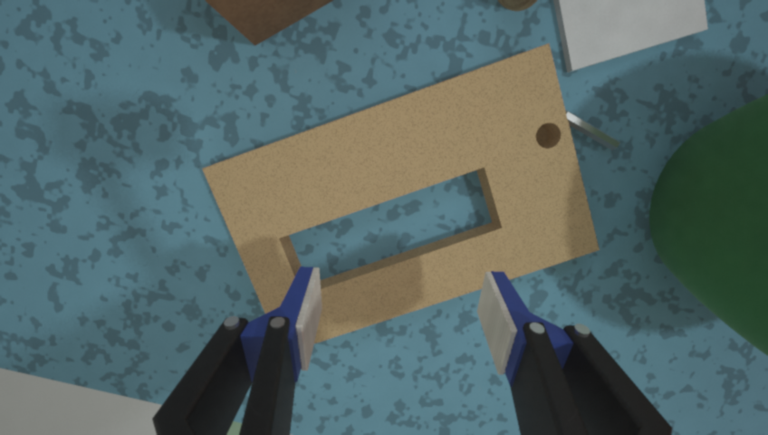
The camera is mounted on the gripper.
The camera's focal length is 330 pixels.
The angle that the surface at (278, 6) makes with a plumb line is 0°.
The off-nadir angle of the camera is 10°.
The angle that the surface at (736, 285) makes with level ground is 82°.
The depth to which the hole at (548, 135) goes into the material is 1.5 cm.
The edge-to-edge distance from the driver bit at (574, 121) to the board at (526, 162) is 0.4 cm.
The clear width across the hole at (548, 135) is 1.4 cm.
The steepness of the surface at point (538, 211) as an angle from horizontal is 0°.
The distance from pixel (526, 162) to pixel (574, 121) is 4.2 cm.
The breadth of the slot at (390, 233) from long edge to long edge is 3.7 cm.
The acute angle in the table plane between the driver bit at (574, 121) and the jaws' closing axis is 27°.
